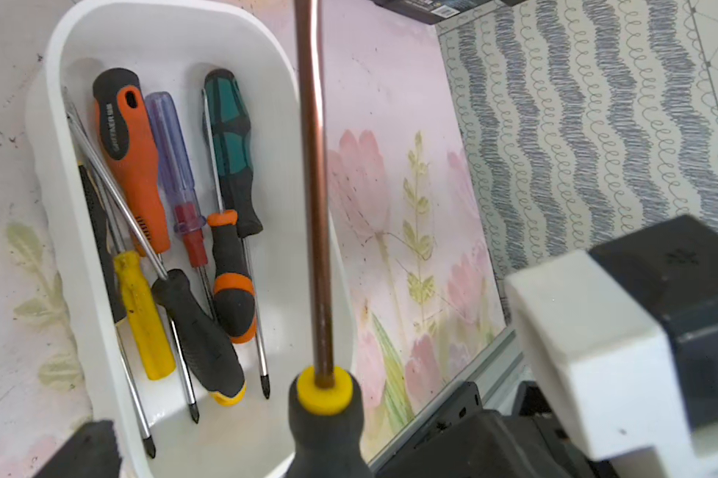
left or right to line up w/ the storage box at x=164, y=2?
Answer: It's left for the storage box at x=164, y=2.
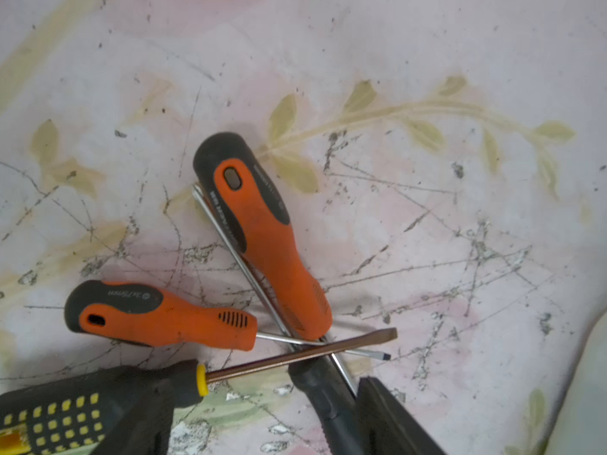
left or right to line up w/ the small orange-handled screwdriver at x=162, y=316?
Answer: It's left for the small orange-handled screwdriver at x=162, y=316.
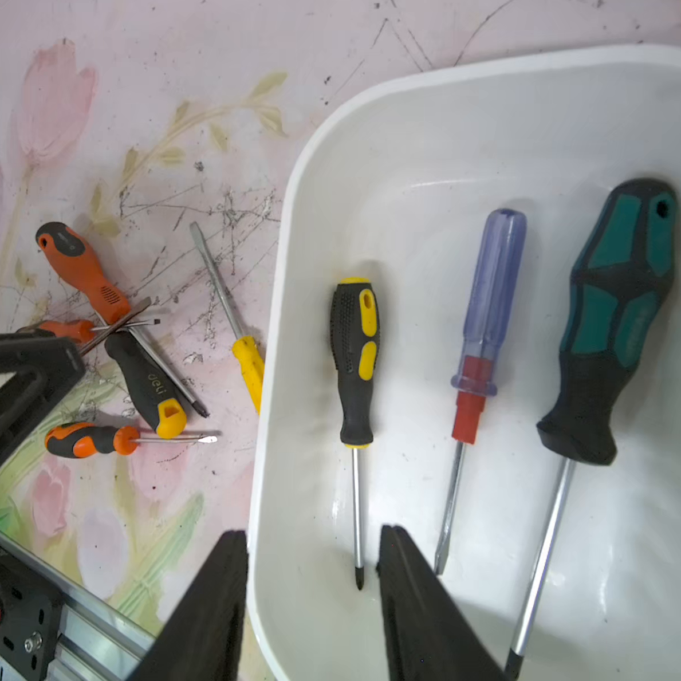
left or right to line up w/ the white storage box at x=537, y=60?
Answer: It's right for the white storage box at x=537, y=60.
